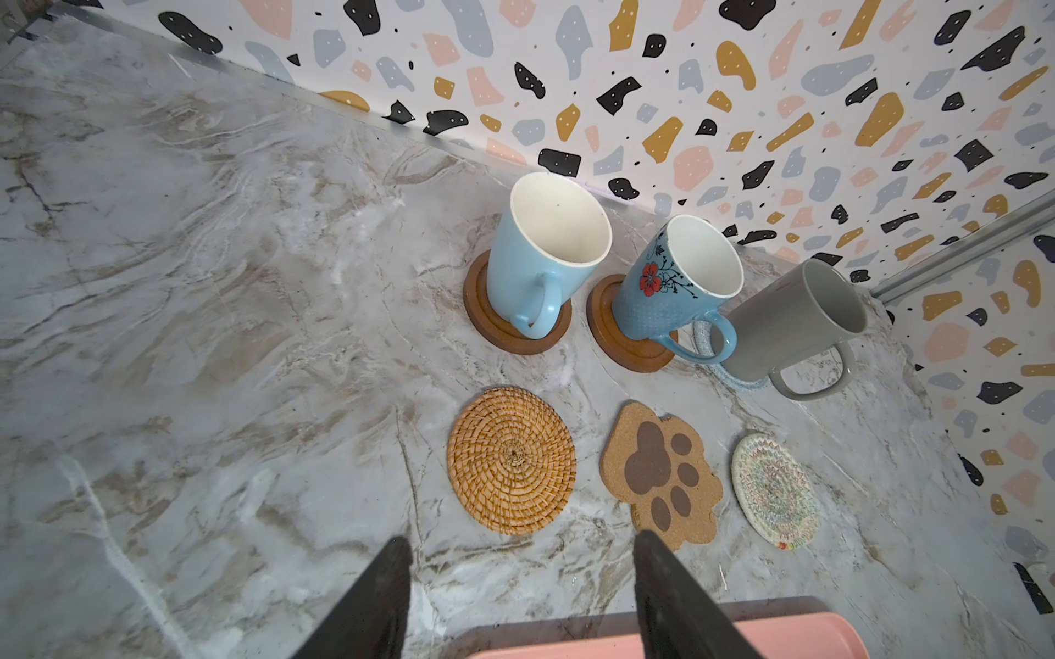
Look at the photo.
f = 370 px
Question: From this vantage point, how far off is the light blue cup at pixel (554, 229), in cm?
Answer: about 31.1cm

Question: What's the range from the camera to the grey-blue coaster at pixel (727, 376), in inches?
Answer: about 16.5in

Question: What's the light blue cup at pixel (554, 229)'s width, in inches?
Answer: about 2.8in

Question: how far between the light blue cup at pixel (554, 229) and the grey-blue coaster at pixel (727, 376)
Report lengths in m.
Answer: about 0.264m

